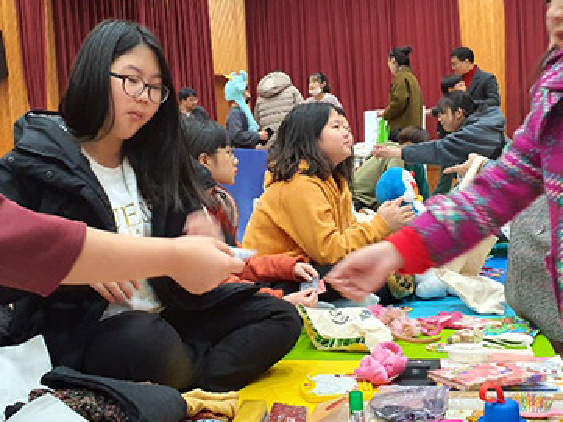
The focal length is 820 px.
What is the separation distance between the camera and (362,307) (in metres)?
3.14

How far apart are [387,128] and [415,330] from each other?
4.57 metres

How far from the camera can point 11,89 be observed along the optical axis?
698 centimetres

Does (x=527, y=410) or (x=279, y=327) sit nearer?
(x=527, y=410)

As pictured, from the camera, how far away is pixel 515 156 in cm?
169

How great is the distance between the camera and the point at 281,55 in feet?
33.9

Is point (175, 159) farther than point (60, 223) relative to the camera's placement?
Yes

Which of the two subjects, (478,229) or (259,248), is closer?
(478,229)

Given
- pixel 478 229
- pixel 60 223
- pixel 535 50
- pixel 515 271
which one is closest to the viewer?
pixel 60 223

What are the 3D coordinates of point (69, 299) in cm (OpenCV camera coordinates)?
(-57, 24, 219)

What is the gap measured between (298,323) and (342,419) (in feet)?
1.74

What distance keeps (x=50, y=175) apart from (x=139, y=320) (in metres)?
0.44

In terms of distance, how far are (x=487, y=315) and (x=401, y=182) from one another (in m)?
1.07

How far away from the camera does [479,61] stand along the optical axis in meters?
9.26

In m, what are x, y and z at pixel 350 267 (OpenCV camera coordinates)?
(0.13, 0.10, 1.51)

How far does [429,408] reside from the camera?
2101 mm

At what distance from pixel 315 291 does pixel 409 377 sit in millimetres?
569

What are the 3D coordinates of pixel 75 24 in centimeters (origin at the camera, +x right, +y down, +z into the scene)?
(-191, -173, 759)

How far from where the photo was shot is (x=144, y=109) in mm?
2211

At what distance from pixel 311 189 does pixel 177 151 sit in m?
0.84

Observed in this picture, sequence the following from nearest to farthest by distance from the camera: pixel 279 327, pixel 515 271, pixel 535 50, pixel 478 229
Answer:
pixel 478 229
pixel 279 327
pixel 515 271
pixel 535 50

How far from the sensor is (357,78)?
10.2 meters

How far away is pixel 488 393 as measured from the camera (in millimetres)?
2154
